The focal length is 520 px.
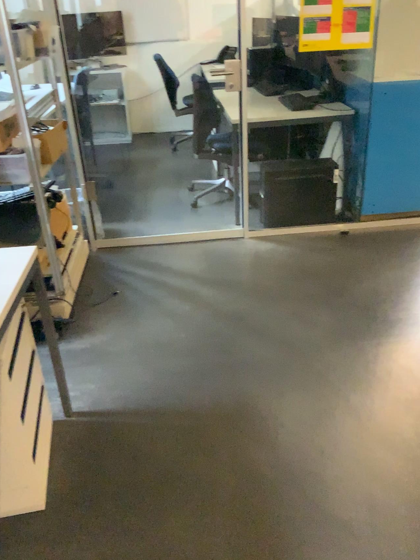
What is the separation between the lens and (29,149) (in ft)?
7.69

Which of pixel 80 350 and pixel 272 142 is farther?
pixel 272 142

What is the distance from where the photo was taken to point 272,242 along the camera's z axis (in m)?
3.38

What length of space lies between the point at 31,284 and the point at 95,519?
79 cm

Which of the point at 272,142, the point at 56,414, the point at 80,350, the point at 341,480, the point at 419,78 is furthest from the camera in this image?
the point at 272,142

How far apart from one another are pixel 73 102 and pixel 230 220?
133 centimetres

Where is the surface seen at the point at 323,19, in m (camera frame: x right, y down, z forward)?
(0.64, -1.46, 2.89)

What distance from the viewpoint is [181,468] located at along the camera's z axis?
5.97 feet

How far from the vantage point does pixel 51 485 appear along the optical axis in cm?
177

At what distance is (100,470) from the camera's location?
71.7 inches

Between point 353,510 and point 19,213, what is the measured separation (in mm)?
2106

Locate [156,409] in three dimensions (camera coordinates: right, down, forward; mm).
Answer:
(-210, 510, 2077)

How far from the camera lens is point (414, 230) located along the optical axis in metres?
3.44

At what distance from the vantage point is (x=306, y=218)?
3509 mm

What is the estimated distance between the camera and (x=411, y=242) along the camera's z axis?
10.8 ft

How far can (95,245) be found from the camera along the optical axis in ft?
11.1

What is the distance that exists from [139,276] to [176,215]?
96 cm

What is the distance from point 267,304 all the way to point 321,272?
46cm

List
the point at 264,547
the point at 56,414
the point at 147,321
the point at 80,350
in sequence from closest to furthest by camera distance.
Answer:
the point at 264,547
the point at 56,414
the point at 80,350
the point at 147,321

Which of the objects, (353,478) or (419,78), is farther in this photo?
(419,78)

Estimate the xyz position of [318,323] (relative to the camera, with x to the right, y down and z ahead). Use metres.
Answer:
(0.53, 0.21, 2.54)

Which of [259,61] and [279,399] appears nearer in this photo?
[279,399]

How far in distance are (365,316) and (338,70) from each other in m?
1.86
